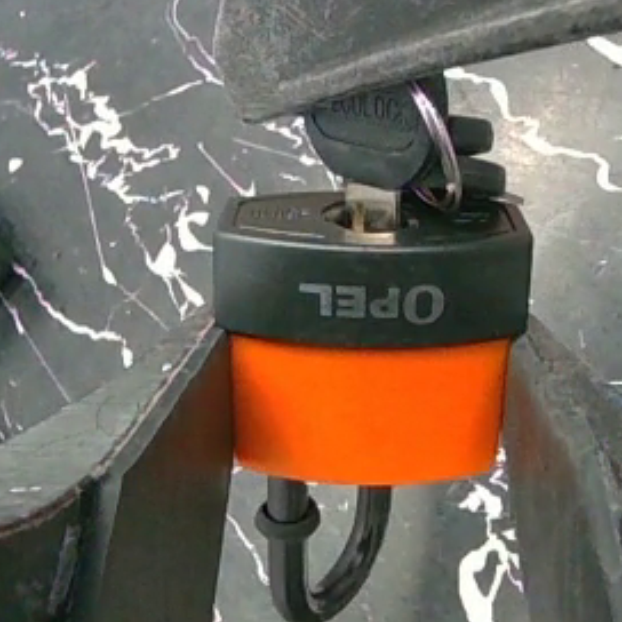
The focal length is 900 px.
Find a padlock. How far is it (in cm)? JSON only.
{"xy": [369, 337], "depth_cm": 12.5}
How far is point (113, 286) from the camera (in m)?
0.28
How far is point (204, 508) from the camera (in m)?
0.11
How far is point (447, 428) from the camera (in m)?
0.13
